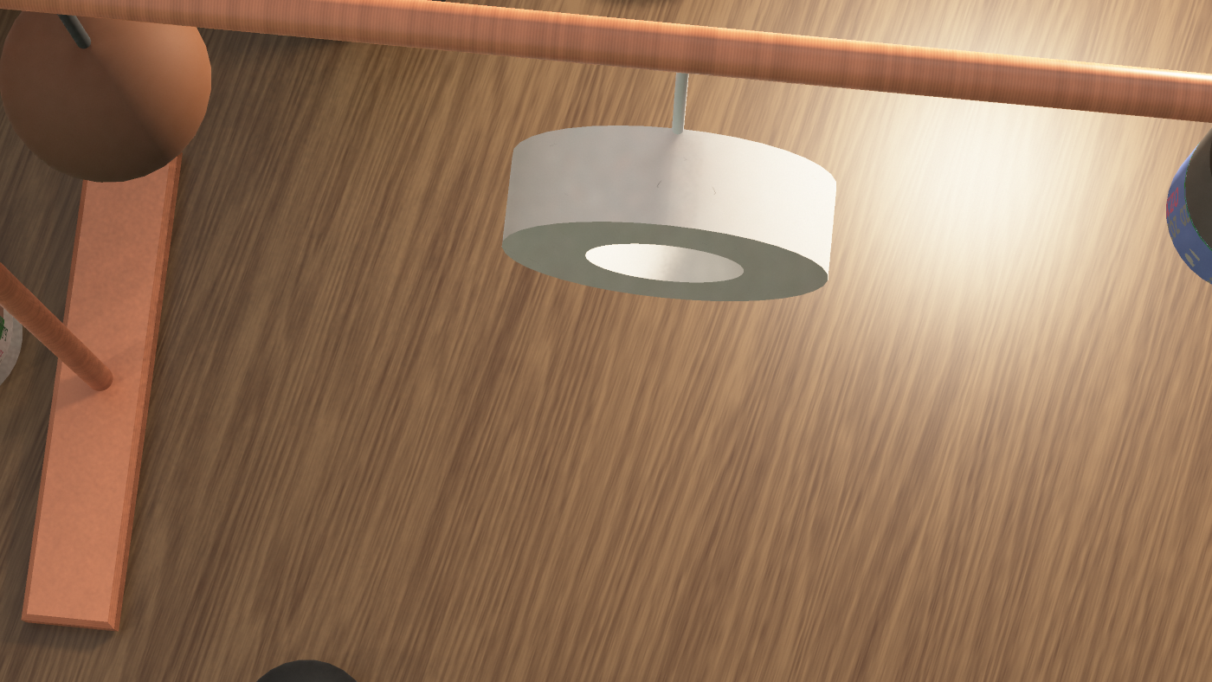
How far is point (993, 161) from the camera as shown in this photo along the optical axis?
89.9 cm

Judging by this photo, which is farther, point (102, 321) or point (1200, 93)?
point (102, 321)

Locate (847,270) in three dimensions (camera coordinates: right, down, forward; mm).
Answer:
(80, -23, 892)

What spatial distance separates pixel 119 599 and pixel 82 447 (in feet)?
0.166

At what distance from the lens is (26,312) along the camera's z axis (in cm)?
75.3

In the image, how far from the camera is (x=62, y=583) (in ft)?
2.823

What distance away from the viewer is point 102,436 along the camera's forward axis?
87.0 centimetres

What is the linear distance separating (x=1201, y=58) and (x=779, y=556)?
221 mm

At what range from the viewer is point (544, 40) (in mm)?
459

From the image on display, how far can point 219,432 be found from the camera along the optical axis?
882 mm

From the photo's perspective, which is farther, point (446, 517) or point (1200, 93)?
point (446, 517)

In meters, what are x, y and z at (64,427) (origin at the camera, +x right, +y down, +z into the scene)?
(-0.175, 0.028, 0.870)

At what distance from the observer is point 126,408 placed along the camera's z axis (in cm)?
87.1

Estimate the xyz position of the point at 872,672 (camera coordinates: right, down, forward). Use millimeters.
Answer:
(86, 107, 866)

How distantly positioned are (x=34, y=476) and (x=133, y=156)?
396 mm

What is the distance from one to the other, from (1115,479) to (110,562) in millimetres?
326

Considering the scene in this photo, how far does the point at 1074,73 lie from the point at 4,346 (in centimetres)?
49.6

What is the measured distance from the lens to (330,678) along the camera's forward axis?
0.832 metres

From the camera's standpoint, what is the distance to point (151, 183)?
2.906ft

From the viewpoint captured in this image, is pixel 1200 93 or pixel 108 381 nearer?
pixel 1200 93

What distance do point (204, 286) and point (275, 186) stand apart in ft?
0.135
